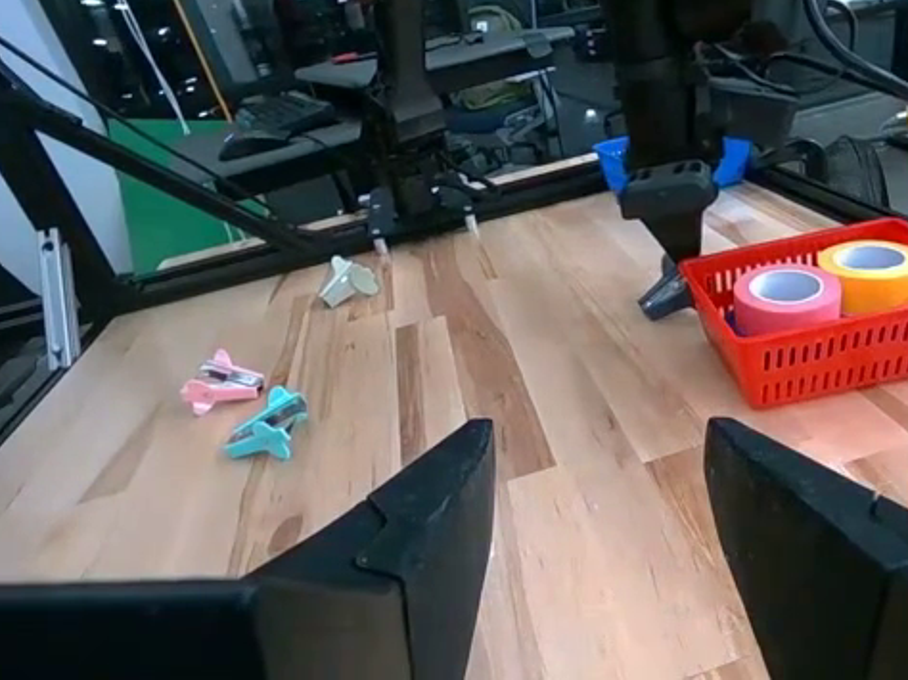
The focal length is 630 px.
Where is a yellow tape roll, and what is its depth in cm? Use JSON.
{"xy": [876, 267], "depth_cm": 37.7}
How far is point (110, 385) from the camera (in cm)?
54.1
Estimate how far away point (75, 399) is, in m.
0.53
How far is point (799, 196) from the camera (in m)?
0.63
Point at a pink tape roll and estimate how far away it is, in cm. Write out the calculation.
Position in the image: (788, 295)
Endpoints: (735, 305), (840, 290)
Apparent size = sqrt((840 - 735)^2 + (305 - 290)^2) = 106 px
Physical size ≈ 5.7 cm
Distance = focal length * physical size / apparent size = 630 * 5.7 / 106 = 33.9 cm
